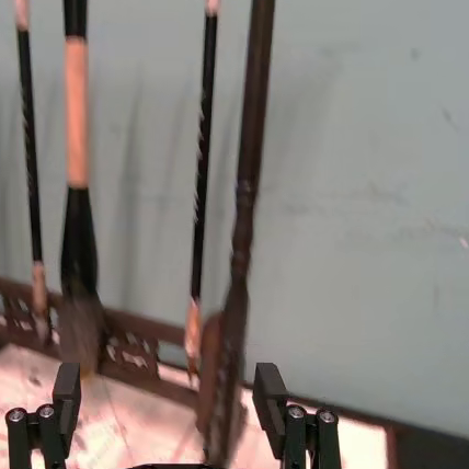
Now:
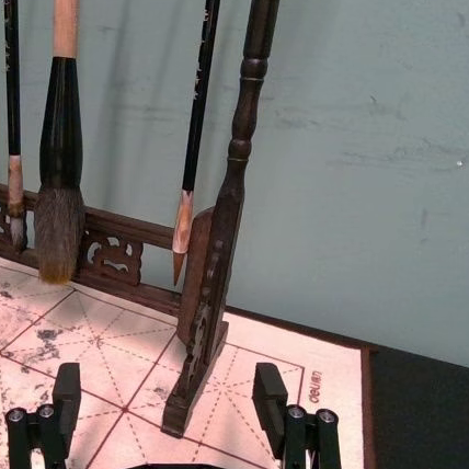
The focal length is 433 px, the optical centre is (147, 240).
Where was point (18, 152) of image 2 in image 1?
[40, 259]
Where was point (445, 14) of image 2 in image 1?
[431, 109]
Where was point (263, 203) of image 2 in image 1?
[276, 282]
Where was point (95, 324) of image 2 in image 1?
[120, 415]
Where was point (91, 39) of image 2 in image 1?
[104, 140]
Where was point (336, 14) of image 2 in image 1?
[329, 111]
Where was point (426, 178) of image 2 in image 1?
[433, 256]
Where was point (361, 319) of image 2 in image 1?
[384, 393]
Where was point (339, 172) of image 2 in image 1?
[346, 253]
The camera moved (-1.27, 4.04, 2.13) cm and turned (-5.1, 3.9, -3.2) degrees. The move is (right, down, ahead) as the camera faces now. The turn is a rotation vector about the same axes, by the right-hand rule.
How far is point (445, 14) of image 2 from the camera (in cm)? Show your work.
Same point in image 1: (431, 109)
Lens distortion: small
With the camera's turn undone = (431, 109) rotated by (5.1, -3.9, 3.2) degrees = (406, 87)
Disparity in y = 87 - 14 = 73 px
Pixels from centre = 87 - 240 = -153 px
Depth = (focal length * move down - pixels from centre * move ahead) / disparity = (433 * 4.04 - (-153) * 2.13) / 73 = (1749.32 - (-325.89)) / 73 = 2075.21 / 73 = 28.4 cm
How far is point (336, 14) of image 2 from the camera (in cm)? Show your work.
Same point in image 1: (329, 111)
Lens distortion: small
With the camera's turn undone = (329, 111) rotated by (5.1, -3.9, 3.2) degrees = (308, 82)
Disparity in y = 82 - 14 = 68 px
Pixels from centre = 82 - 240 = -158 px
Depth = (focal length * move down - pixels from centre * move ahead) / disparity = (433 * 4.04 - (-158) * 2.13) / 68 = (1749.32 - (-336.54)) / 68 = 2085.86 / 68 = 30.7 cm
